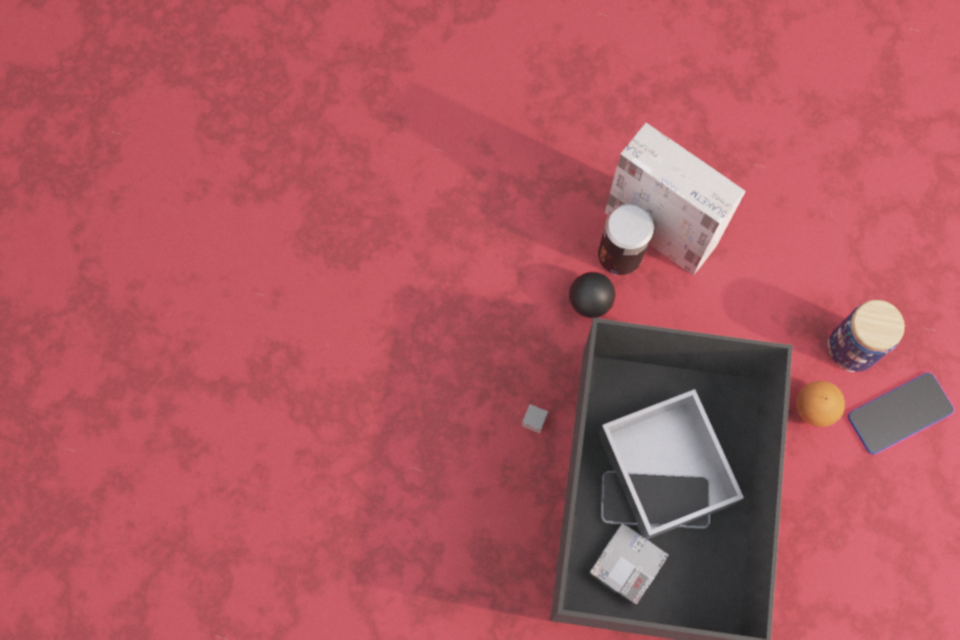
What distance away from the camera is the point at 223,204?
6.108 feet

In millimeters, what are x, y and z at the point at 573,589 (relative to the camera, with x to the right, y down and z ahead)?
(127, 365, 1700)

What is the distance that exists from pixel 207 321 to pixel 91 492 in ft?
0.941

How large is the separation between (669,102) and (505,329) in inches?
17.28

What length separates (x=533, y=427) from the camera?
174.4 cm

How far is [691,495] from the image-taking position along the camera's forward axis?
1.725 metres

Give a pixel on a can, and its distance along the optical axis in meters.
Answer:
(625, 239), 1.717 meters

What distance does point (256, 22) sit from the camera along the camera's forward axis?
1948 mm

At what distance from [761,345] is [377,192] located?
612 mm

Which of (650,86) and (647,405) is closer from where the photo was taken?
(647,405)

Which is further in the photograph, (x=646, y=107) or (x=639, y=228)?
(x=646, y=107)

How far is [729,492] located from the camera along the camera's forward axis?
1.710 meters

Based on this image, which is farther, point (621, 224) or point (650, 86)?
point (650, 86)

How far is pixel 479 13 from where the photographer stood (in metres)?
1.953

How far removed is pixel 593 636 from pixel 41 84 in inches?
45.66

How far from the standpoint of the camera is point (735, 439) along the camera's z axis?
69.25 inches

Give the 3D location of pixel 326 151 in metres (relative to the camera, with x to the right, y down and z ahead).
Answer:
(-0.231, -0.253, 1.886)

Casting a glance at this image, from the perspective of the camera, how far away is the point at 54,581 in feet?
5.593
